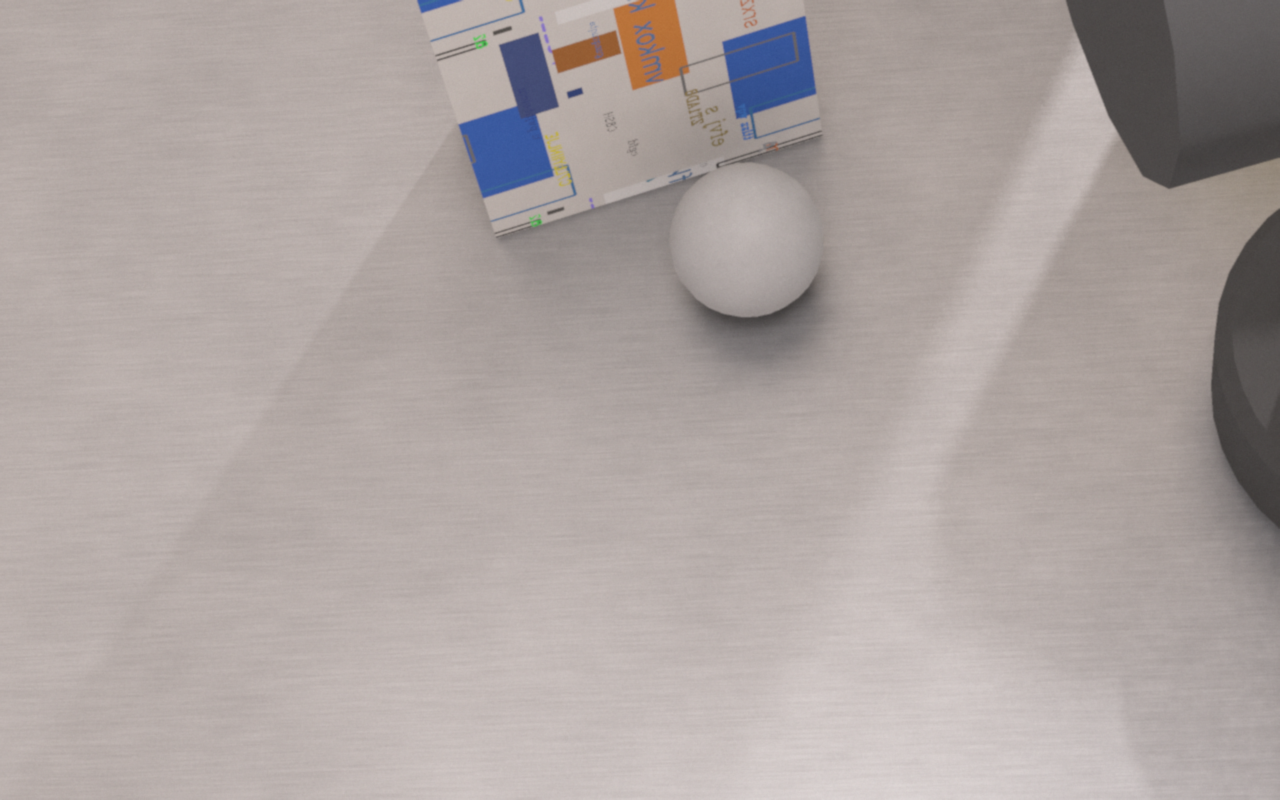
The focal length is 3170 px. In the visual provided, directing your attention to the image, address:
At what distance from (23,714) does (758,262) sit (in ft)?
0.718

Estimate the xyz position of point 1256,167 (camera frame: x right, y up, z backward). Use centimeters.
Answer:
(16.2, 6.1, -83.2)

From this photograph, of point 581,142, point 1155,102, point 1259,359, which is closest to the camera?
point 1155,102

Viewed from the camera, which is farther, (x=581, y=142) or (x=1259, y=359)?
(x=581, y=142)

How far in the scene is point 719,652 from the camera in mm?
789

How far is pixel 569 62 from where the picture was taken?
2.588ft

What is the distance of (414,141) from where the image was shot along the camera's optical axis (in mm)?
868

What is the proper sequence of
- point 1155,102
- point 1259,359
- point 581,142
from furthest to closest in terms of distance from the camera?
point 581,142
point 1259,359
point 1155,102

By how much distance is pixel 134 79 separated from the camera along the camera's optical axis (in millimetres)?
889

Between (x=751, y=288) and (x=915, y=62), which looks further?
(x=915, y=62)

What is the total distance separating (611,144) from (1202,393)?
0.542ft

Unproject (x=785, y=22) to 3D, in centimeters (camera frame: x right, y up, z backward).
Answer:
(3.7, 9.5, -80.0)

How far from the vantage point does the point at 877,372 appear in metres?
0.818

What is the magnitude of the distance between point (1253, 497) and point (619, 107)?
0.188 meters

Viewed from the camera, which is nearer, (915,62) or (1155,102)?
(1155,102)

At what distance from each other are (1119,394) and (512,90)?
17.2 cm

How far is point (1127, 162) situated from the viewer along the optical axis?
2.747ft

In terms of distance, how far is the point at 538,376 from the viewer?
2.724ft

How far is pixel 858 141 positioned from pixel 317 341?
0.154 m

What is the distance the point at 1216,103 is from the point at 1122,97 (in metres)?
0.039

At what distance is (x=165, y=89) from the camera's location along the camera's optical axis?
0.886 metres

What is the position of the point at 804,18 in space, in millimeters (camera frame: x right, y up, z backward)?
(42, 96, -801)

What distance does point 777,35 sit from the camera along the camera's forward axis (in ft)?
2.638
